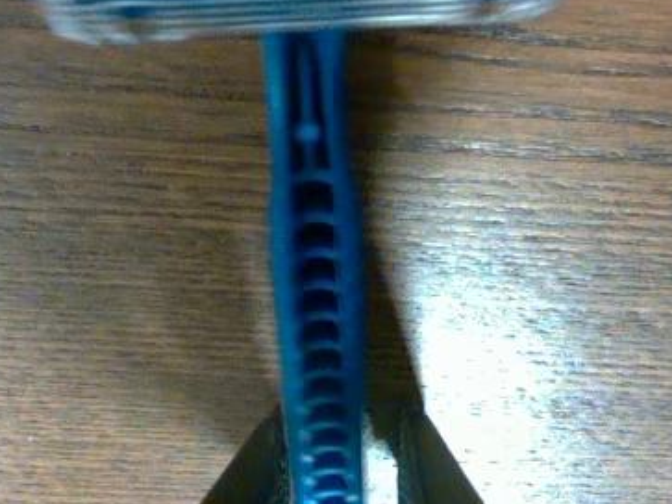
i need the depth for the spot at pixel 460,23 6.8 centimeters
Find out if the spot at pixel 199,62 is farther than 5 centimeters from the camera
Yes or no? Yes
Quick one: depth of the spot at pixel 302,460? 8.9 centimeters
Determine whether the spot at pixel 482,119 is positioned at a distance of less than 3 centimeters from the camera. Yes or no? No
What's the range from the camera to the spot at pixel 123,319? 8.6 centimeters
